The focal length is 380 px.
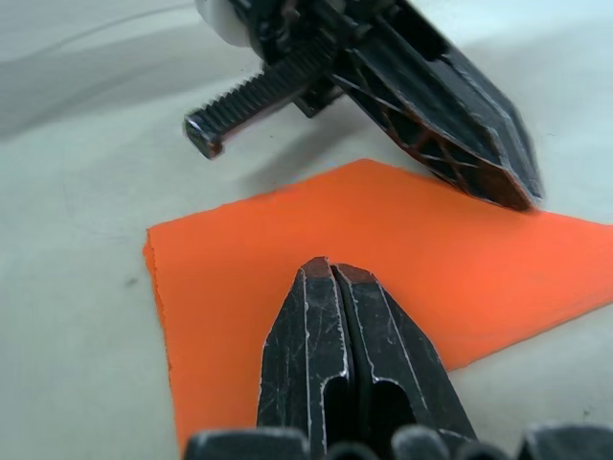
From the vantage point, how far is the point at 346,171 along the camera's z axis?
0.418 ft

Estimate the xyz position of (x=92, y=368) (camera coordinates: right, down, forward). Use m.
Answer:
(-0.053, 0.035, 0.092)

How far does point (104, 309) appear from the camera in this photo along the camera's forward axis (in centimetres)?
10.1

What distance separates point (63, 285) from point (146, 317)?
0.03 metres

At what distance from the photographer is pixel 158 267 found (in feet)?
0.36

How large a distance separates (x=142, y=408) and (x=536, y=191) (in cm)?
12.0

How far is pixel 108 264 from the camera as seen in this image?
109 millimetres

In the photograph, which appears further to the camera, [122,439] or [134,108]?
[134,108]

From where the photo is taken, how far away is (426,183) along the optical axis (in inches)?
4.87

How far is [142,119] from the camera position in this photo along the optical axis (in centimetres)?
14.3

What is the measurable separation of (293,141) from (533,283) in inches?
3.47

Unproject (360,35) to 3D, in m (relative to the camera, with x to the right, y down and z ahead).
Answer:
(0.015, -0.054, 0.105)

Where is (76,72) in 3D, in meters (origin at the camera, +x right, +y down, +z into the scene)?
(-0.102, -0.068, 0.163)

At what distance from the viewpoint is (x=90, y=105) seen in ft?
0.49

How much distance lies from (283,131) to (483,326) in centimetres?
9.2

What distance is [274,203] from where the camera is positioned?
12.3 centimetres

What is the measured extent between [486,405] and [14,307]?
12.2 cm

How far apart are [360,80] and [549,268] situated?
76 mm

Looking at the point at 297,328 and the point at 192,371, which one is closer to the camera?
the point at 297,328

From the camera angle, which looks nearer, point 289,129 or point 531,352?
point 531,352

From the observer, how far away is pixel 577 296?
0.10 m

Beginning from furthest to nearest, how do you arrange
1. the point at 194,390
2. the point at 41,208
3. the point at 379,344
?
the point at 41,208 → the point at 194,390 → the point at 379,344

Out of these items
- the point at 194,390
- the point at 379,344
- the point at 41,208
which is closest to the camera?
the point at 379,344
